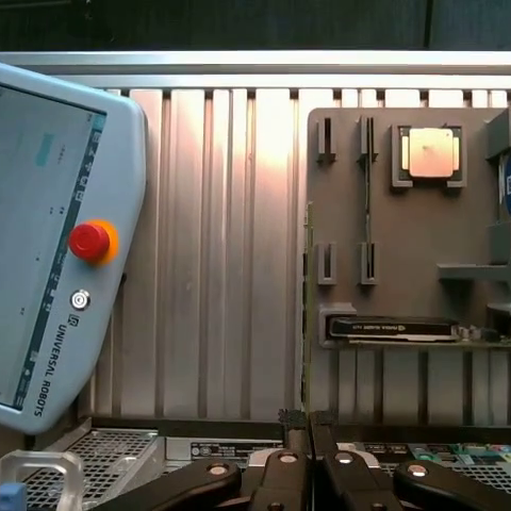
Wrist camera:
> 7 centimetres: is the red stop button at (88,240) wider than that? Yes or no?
no
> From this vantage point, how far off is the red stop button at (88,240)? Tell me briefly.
The camera is 32.7 centimetres from the red stop button at (88,240).
